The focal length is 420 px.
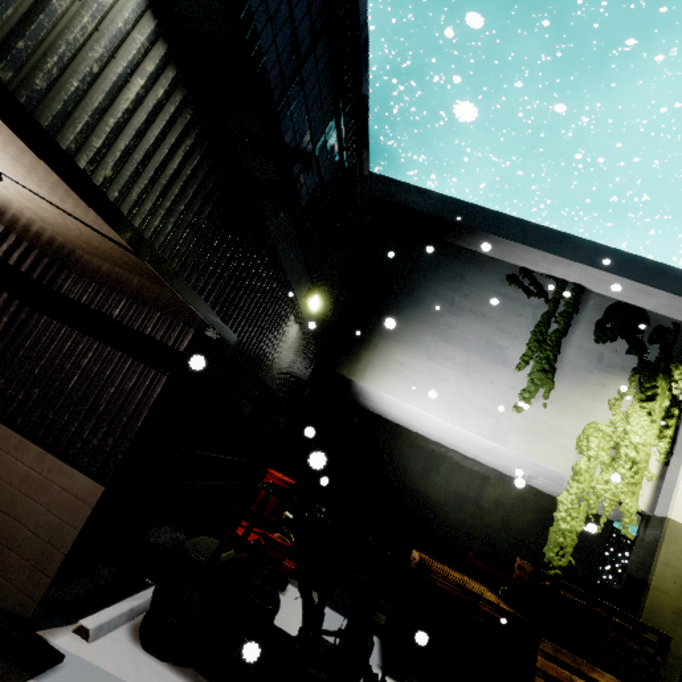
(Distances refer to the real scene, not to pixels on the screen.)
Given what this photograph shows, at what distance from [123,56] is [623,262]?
12.0 meters

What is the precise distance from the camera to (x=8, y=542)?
409cm

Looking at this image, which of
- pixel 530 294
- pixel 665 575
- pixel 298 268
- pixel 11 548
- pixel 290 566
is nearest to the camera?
pixel 11 548

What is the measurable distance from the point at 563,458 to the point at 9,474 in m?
11.2

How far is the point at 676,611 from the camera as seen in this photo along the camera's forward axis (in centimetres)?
924

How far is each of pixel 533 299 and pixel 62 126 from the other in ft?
39.2

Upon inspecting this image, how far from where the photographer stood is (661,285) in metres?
11.0

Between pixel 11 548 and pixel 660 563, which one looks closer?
pixel 11 548

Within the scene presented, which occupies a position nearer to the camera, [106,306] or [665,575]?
[106,306]

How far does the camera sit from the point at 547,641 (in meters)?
7.29

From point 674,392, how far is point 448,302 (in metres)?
5.65

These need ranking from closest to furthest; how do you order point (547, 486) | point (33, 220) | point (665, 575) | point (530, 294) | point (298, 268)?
point (33, 220), point (298, 268), point (665, 575), point (530, 294), point (547, 486)

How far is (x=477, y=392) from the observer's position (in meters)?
11.4

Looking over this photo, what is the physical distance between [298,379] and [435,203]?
6419mm

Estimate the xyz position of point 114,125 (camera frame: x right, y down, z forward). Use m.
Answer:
(-1.50, -1.43, 2.75)

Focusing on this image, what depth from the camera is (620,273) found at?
11.2m

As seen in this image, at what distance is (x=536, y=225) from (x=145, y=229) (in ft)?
36.0

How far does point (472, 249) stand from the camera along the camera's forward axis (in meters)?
12.8

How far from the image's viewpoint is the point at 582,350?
11.6 m

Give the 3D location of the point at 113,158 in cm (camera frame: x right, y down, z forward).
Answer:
(-156, -125, 283)

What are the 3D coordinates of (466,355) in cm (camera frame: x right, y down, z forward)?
(338, 42, 1178)

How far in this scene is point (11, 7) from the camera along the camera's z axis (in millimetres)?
1982

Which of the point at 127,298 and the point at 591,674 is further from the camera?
the point at 591,674
